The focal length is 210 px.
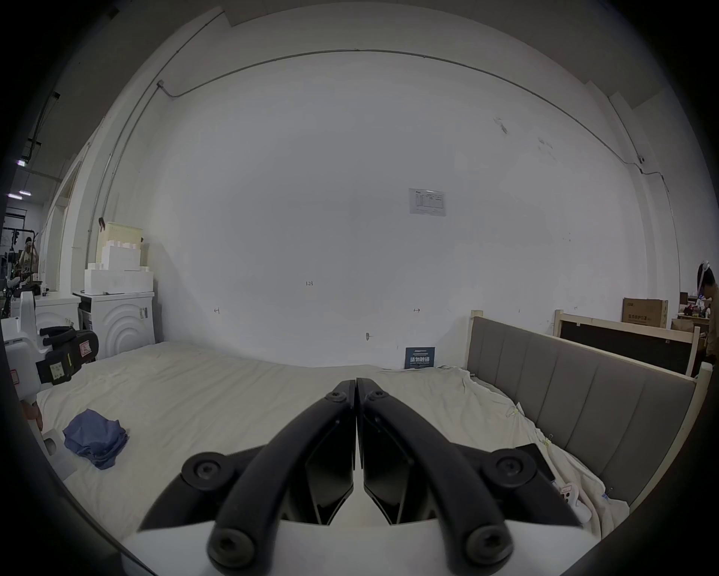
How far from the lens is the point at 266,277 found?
3.867 feet

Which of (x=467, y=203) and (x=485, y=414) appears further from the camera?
(x=467, y=203)

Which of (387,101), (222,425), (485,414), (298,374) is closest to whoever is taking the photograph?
(222,425)

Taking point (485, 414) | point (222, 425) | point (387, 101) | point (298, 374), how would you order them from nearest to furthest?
point (222, 425)
point (485, 414)
point (298, 374)
point (387, 101)

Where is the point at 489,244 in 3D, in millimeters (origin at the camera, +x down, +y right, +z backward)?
(-276, 812, -1163)

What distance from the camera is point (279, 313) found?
1.180 meters

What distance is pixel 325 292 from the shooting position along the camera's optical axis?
1.176m

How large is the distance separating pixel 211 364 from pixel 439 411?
111.7cm

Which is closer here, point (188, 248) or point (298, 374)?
point (298, 374)

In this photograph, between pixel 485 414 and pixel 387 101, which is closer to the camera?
pixel 485 414

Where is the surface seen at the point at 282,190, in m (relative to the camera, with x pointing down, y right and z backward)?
(-0.603, -0.478, -1.169)

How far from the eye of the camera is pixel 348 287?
117.5 cm

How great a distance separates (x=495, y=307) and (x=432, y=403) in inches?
31.55

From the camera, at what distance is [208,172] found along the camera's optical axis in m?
1.171

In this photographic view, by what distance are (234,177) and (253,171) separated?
0.514 feet

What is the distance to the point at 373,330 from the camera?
1.176 metres

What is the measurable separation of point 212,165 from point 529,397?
2224 millimetres

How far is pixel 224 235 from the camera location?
1178 millimetres

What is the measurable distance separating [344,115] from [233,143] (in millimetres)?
846

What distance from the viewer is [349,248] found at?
3.846 ft

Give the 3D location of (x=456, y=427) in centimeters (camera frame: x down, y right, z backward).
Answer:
(44.8, 31.2, -54.6)

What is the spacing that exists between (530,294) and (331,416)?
161.3cm

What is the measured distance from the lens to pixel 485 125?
1147mm
